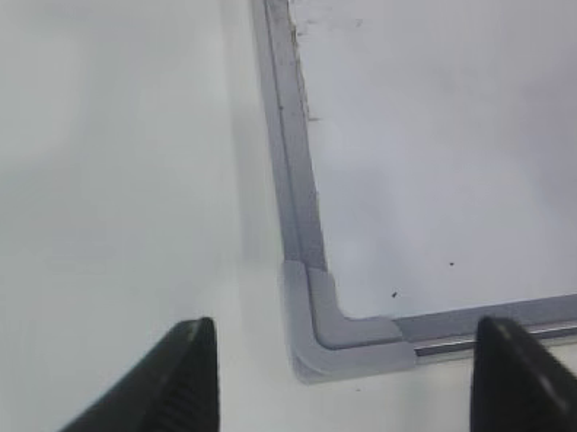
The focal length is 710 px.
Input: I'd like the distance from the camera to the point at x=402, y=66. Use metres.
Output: 0.329 metres.
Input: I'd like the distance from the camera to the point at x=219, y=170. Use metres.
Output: 0.319 metres.
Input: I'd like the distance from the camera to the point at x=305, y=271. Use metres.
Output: 0.295 metres.
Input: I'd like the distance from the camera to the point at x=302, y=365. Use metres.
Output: 0.285 metres.
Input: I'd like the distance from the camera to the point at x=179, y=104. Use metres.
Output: 0.332 metres.
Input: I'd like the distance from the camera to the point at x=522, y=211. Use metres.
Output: 0.301 metres.
